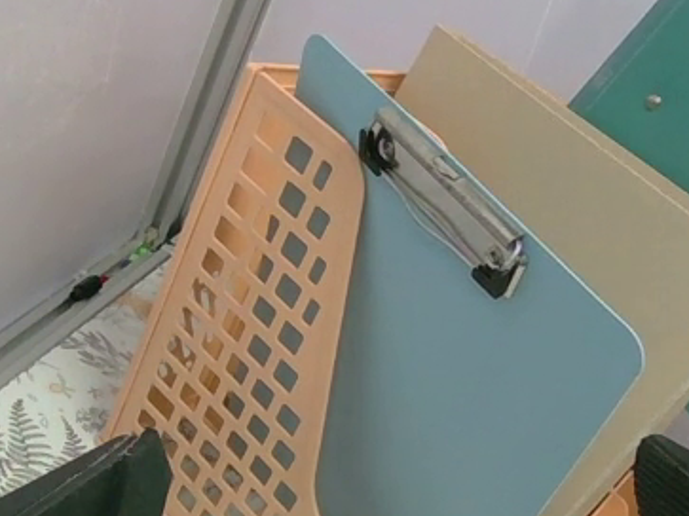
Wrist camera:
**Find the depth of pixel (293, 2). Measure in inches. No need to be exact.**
29 in

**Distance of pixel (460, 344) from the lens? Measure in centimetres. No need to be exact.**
34 cm

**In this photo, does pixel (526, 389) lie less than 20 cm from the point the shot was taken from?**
no

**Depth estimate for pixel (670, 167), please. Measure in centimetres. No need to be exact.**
45 cm

